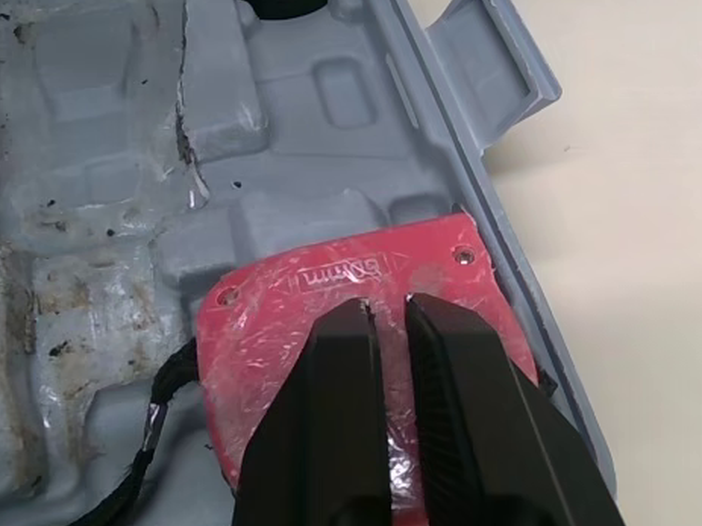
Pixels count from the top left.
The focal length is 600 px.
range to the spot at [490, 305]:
11.1cm
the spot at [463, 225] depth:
12.1cm
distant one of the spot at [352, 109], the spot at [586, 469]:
the spot at [352, 109]
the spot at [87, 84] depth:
15.5cm
